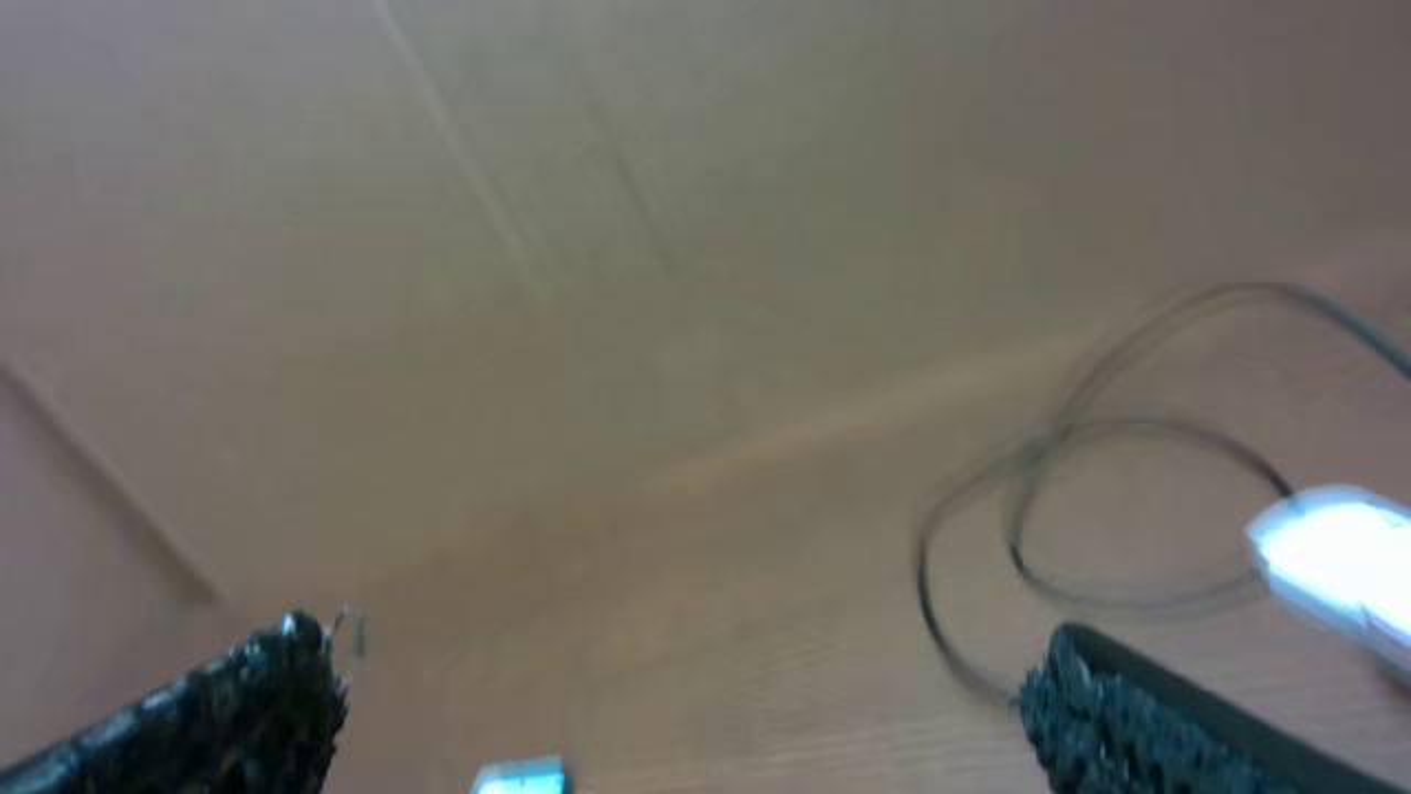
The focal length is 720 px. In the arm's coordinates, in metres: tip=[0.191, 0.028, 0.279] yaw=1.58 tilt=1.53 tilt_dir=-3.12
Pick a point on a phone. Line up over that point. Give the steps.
Phone: pixel (1330, 539)
Spot straight below the gripper: below the picture
Error right in the picture ≈ 0.228 m
Error up in the picture ≈ 0.223 m
Picture right, in the arm's axes = (cos(yaw), sin(yaw)) = (cos(1.58), sin(1.58)) = (-0.009, 1.000)
Picture up, in the arm's axes = (-sin(yaw), cos(yaw)) = (-1.000, -0.009)
Move = error right * picture right + error up * picture up = 0.228 * (-0.009, 1.000) + 0.223 * (-1.000, -0.009) = (-0.225, 0.226) m
New position = tip + move = (0.191, 0.028) + (-0.225, 0.226) = (-0.034, 0.254) m
Length of the move = sqrt((-0.225)^2 + 0.226^2) = 0.319 m
Lined up to begin with (within 0.02 m)? 0.319 >= 0.02, so no
